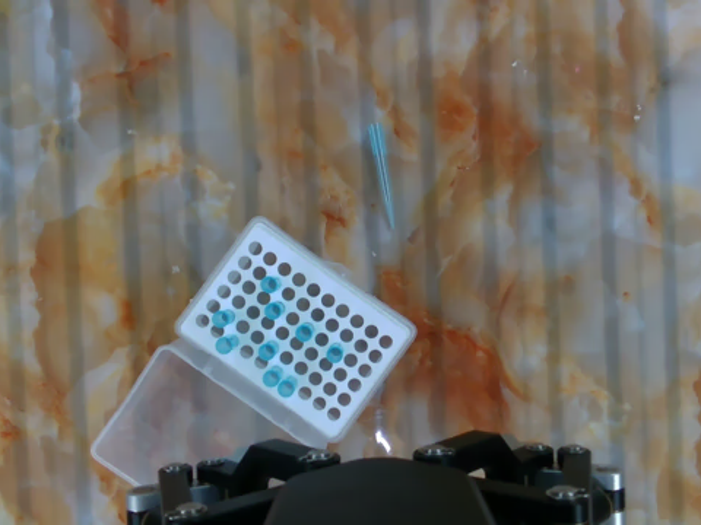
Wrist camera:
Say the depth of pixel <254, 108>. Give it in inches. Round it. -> It's 17 inches away.
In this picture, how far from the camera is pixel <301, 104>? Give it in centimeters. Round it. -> Maybe 44 centimeters.
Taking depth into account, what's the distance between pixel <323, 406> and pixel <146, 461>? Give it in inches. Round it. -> I get 5 inches.
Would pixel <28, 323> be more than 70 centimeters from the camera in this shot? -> No.
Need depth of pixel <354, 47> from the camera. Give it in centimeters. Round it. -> About 44 centimeters.
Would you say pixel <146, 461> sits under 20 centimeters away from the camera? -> No.
